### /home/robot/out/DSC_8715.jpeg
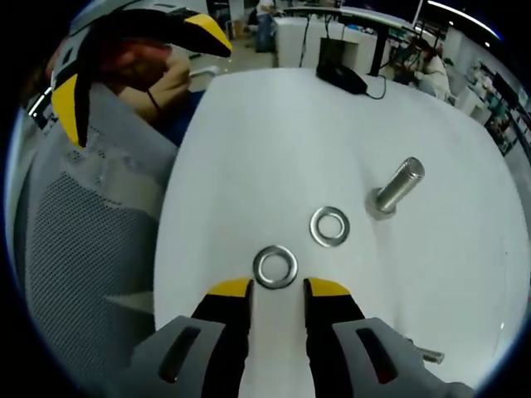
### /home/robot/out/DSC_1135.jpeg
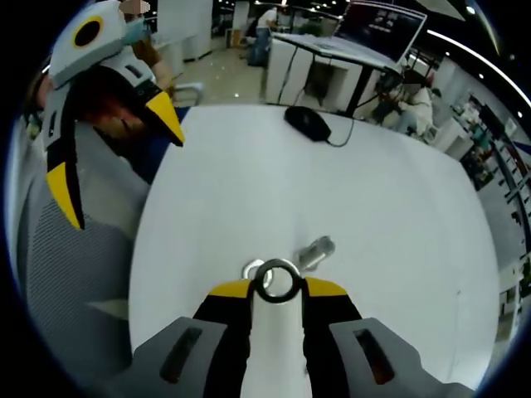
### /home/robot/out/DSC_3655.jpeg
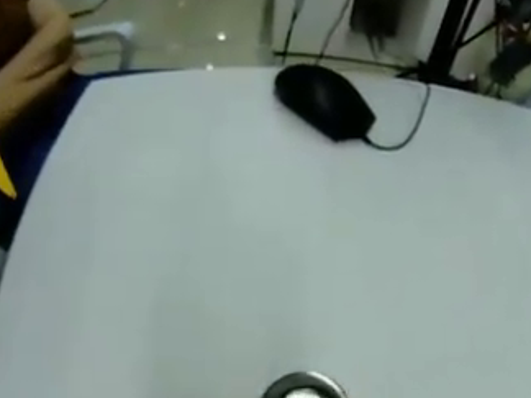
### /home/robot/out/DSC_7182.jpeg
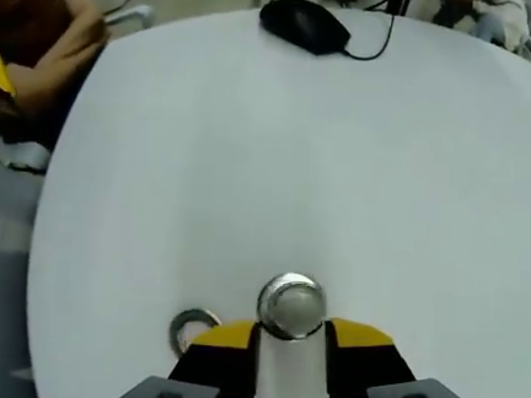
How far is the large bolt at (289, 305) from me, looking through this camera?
7.6 centimeters
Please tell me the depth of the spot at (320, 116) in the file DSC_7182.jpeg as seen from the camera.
19.2 centimeters
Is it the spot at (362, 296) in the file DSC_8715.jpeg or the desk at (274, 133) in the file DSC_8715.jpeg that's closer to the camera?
the spot at (362, 296) in the file DSC_8715.jpeg
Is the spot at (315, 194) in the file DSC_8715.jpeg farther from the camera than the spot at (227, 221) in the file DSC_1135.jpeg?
no
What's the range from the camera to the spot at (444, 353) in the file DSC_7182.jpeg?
11.4 centimeters
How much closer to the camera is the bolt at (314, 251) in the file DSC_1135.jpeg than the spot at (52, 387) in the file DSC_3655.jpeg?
2.3 centimeters
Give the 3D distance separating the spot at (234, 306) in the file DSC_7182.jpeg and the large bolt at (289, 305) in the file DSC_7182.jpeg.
7.3 centimeters
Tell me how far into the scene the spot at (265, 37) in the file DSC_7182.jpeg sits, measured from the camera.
24.5 centimeters
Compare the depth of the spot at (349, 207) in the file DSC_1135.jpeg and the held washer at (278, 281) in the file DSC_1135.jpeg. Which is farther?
the spot at (349, 207) in the file DSC_1135.jpeg
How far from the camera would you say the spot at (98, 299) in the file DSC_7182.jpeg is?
14.2 centimeters
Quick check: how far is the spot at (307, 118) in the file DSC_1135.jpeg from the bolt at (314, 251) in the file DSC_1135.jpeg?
27.0 centimeters
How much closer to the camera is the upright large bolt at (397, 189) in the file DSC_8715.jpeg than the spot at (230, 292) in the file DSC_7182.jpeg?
3.1 centimeters
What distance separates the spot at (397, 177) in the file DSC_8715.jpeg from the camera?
10.7 centimeters
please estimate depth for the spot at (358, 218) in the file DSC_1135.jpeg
24.2 centimeters
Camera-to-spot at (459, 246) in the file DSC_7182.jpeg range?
14.2 centimeters
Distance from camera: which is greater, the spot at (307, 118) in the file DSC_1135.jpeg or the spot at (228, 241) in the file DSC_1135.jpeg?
the spot at (307, 118) in the file DSC_1135.jpeg
